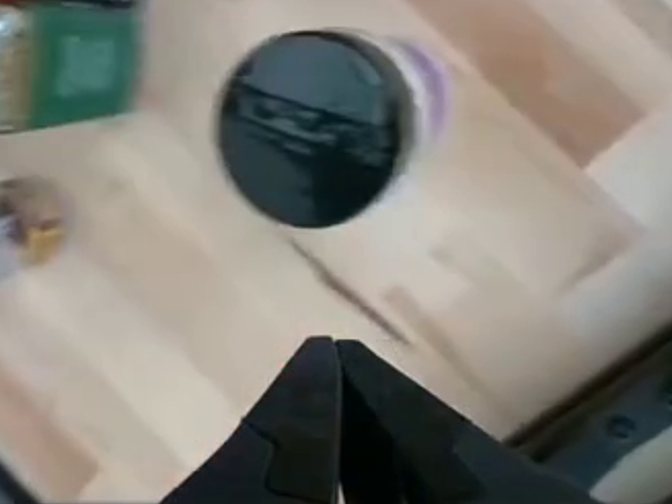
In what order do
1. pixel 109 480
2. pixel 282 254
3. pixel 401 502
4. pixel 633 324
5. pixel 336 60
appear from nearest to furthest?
pixel 401 502 < pixel 336 60 < pixel 633 324 < pixel 282 254 < pixel 109 480

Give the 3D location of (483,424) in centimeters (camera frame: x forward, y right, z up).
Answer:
(28.1, 6.0, -7.1)

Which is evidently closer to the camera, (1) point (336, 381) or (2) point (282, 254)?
(1) point (336, 381)

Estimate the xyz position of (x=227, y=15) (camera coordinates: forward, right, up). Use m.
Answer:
(0.260, -0.043, 0.093)

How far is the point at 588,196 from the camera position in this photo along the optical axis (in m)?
0.247

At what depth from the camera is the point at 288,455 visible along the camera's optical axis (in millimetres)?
66

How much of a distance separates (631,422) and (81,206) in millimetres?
241

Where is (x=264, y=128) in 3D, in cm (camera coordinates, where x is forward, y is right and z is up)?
(15.0, -1.6, 2.8)

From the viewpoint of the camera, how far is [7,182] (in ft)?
0.988

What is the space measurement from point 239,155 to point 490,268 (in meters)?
0.139

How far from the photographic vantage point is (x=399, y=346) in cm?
28.1

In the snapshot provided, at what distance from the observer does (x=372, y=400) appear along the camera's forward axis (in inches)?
3.24

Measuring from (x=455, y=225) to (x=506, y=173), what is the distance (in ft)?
0.088

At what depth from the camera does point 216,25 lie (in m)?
0.262

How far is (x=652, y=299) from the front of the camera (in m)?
0.252

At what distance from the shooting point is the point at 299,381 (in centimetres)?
8.7

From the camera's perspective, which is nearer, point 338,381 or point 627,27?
point 338,381

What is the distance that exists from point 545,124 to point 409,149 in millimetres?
114

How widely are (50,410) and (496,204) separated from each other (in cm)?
24.8

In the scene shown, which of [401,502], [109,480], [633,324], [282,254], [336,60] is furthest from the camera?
[109,480]

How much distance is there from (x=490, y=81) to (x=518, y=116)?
16mm

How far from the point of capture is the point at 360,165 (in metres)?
0.147

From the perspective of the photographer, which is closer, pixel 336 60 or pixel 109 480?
pixel 336 60
